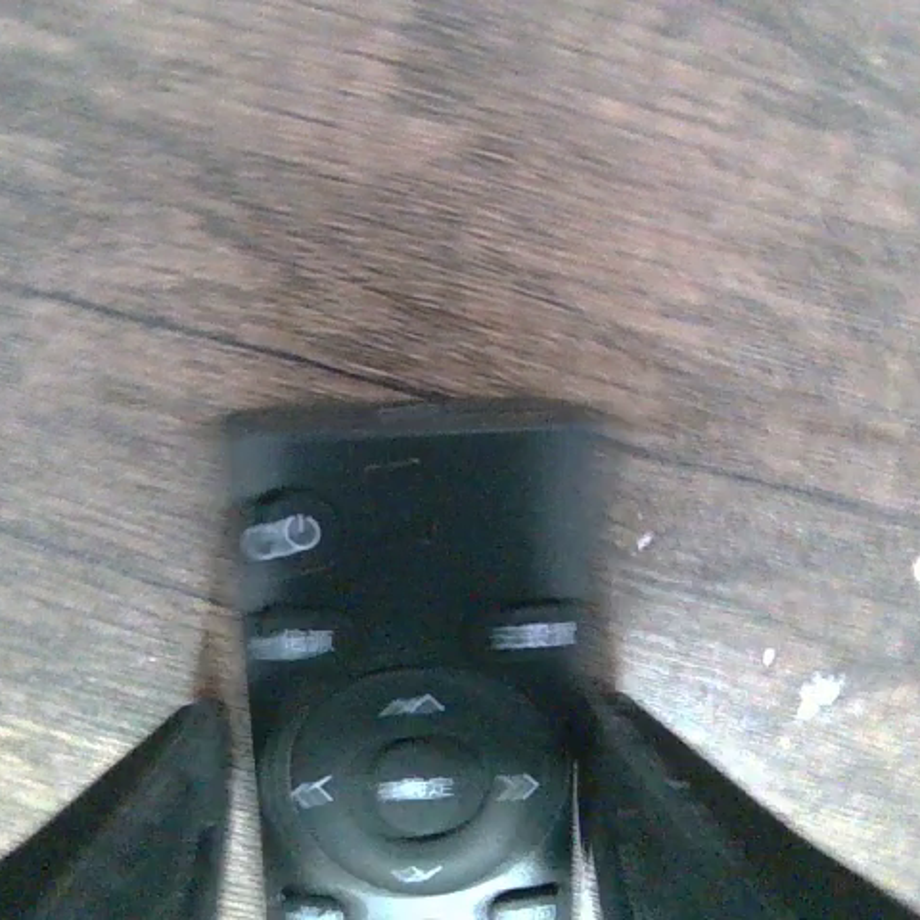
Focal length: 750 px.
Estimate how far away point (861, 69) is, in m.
0.07
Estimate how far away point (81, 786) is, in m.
0.10
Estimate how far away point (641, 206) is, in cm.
7.6
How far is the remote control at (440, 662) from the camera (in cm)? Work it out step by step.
Actual size ≈ 3.4 cm
Endpoints: (247, 668), (577, 658)
Size in the image = √((577 - 247)² + (668 - 658)²) = 330 px
Distance from the camera = focal length · actual size / size in the image = 750 · 3.4 / 330 = 7.7 cm
